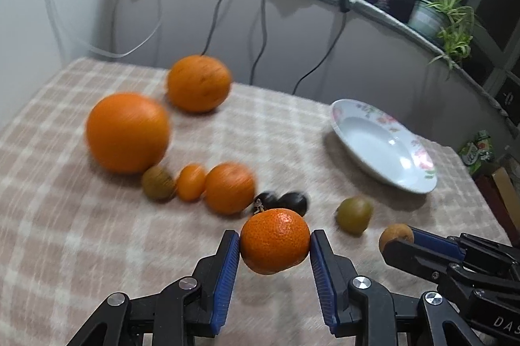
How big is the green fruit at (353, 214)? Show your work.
Physical size: about 3.4 cm
Endpoints: (345, 232), (362, 197)
Size in pixels = sqrt((362 - 345)^2 + (232 - 197)^2) = 39 px
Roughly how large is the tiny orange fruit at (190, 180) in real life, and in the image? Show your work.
Physical size: about 3.0 cm
Endpoints: (187, 202), (193, 163)
Size in pixels = sqrt((193 - 187)^2 + (202 - 163)^2) = 39 px
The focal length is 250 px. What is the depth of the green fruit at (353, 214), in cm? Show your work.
Depth = focal length * physical size / size in pixels = 250 * 3.4 / 39 = 21.8 cm
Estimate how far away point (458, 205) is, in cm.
32.4
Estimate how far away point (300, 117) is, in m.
0.324
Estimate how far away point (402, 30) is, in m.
0.439
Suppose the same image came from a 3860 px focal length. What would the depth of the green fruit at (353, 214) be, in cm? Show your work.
Depth = focal length * physical size / size in pixels = 3860 * 3.4 / 39 = 336.5 cm
